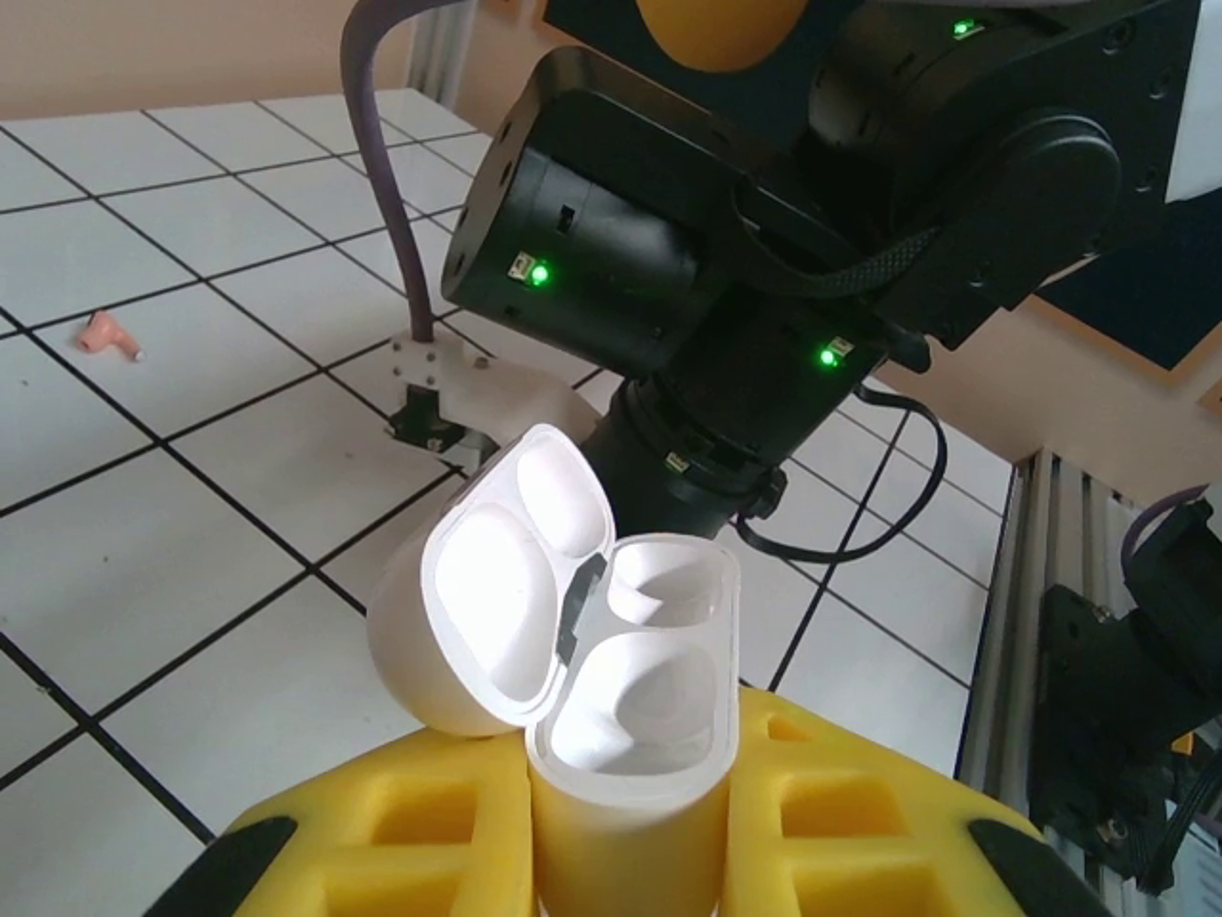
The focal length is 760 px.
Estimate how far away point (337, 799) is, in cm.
6.5
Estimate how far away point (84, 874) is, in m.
0.230
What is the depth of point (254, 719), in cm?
28.0
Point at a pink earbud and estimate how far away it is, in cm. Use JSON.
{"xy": [104, 333], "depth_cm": 38.0}
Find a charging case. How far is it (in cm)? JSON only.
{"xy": [516, 619], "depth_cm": 8.4}
